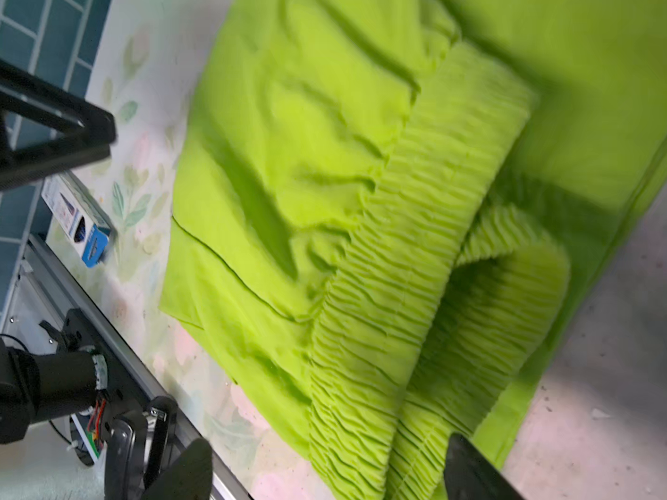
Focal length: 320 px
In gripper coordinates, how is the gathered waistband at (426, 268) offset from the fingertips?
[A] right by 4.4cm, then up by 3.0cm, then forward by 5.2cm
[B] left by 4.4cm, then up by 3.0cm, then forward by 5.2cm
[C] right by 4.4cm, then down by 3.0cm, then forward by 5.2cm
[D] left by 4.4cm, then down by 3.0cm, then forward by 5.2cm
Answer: [A] right by 4.4cm, then up by 3.0cm, then forward by 5.2cm
